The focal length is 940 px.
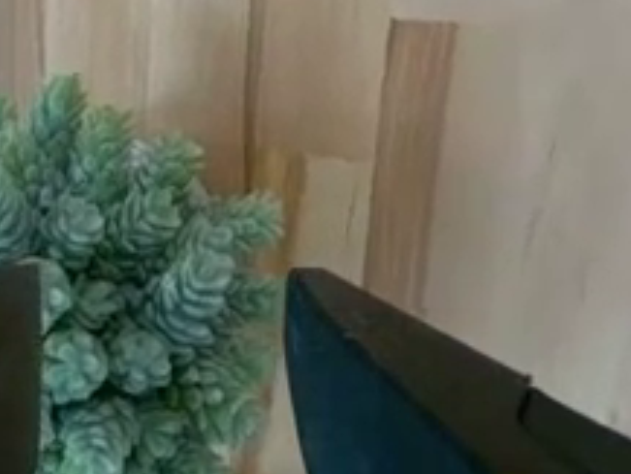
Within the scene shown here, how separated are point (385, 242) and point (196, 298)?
119mm

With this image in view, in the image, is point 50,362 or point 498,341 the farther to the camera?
point 498,341

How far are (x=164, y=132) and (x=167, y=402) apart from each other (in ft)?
0.416

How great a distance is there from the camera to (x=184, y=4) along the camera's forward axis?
1.137ft

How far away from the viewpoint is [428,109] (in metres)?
0.346

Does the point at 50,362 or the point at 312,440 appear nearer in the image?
the point at 312,440

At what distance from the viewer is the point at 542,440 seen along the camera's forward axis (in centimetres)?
7.4

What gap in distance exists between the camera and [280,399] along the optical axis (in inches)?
15.34

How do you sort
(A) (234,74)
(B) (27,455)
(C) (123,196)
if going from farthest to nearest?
(A) (234,74) → (C) (123,196) → (B) (27,455)

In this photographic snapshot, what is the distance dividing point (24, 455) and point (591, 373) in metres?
0.302

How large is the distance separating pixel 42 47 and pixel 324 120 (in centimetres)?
11.5

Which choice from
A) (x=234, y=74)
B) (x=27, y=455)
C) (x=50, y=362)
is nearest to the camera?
(x=27, y=455)

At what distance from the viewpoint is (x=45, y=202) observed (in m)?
0.265

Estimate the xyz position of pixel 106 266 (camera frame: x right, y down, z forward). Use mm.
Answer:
(-61, 9, 271)

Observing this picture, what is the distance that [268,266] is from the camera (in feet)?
1.227

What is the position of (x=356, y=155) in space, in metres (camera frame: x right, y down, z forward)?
(0.013, -0.030, 0.355)

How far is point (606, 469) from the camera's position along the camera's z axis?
71 mm

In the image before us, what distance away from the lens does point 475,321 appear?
1.206ft

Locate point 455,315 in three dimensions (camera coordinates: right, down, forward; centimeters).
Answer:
(4.7, 2.8, 36.8)

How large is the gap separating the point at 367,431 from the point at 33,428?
3.3cm

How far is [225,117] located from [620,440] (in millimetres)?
293

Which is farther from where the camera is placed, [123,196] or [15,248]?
[123,196]

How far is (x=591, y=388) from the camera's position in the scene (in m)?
0.368
